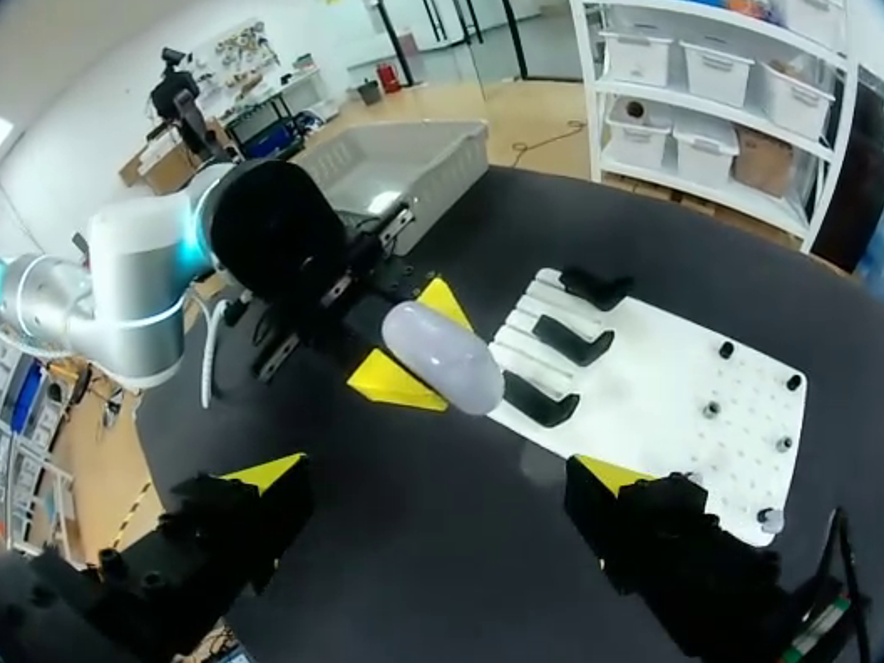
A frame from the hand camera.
Could you tell me the width of the case? Tell me briefly.
0.025 meters
How far does the camera sit from the case? Tell me briefly.
Maybe 0.122 meters.
Determine the length of the case. Tell me briefly.
Maybe 0.055 meters.
